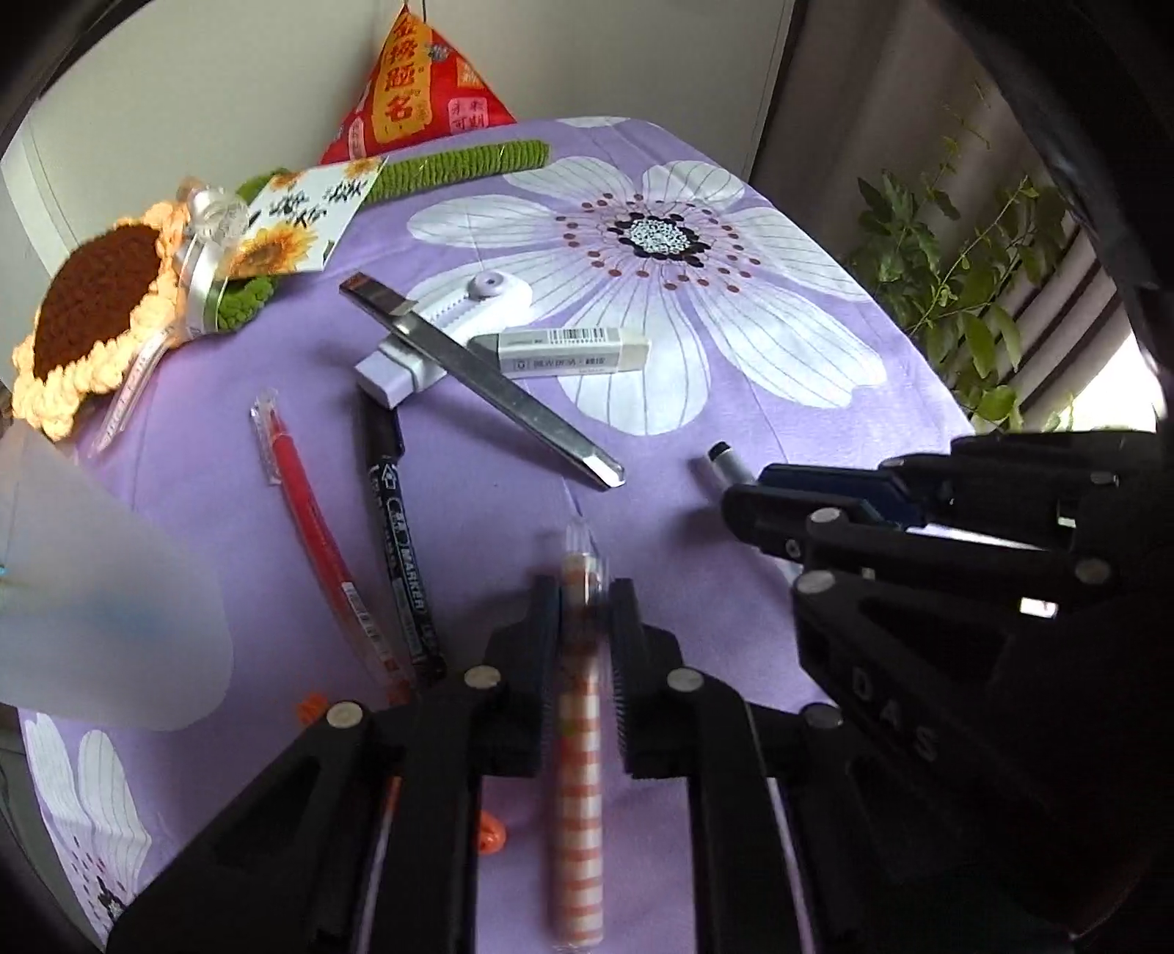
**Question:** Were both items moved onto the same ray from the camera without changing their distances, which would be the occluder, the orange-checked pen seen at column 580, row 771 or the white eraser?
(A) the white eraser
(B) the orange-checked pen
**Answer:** (B)

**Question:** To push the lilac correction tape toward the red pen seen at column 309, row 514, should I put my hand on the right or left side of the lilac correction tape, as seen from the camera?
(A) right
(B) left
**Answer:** (A)

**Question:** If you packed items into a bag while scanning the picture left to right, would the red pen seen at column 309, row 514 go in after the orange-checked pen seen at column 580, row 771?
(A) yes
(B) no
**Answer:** (B)

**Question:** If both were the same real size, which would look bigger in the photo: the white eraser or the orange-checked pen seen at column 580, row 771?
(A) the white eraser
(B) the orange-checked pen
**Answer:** (B)

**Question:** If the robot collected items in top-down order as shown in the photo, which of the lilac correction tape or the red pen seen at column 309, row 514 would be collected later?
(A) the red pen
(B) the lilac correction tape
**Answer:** (A)

